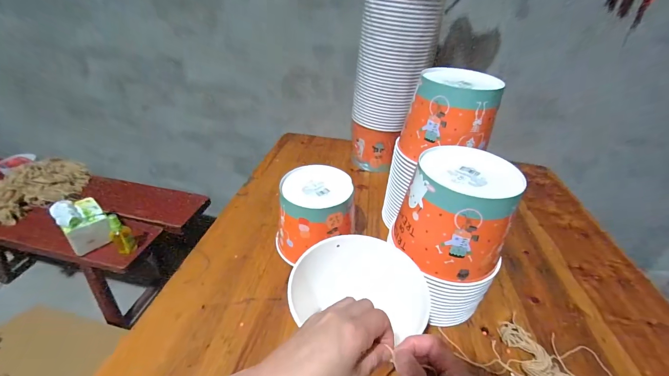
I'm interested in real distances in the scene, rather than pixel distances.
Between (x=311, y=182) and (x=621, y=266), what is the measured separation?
2.093 ft

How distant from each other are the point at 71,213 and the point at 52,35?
72.8cm

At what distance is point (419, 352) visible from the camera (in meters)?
0.265

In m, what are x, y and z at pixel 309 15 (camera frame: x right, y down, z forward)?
(-0.069, -0.479, 0.786)

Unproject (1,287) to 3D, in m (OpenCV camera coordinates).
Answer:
(-1.468, 0.438, 1.246)

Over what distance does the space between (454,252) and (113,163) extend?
1.526 metres

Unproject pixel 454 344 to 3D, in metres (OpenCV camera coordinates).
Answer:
(0.179, 0.234, 0.421)

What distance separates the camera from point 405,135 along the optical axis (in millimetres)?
513

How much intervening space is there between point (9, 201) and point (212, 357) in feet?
3.261

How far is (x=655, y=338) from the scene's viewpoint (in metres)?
0.447

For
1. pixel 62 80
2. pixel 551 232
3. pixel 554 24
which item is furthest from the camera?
pixel 62 80

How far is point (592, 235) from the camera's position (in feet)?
2.115

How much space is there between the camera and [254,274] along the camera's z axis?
20.01 inches

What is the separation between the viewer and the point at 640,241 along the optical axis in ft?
3.248

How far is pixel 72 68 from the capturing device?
104.5 cm

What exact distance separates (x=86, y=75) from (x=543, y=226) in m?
1.549

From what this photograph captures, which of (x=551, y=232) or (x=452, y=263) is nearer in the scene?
(x=452, y=263)

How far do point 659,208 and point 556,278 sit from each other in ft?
2.484

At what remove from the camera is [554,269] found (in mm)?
552

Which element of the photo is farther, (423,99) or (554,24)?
(554,24)

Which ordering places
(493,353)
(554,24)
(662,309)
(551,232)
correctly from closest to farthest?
(493,353) < (662,309) < (551,232) < (554,24)

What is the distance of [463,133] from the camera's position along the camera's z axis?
449mm

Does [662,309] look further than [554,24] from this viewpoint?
No
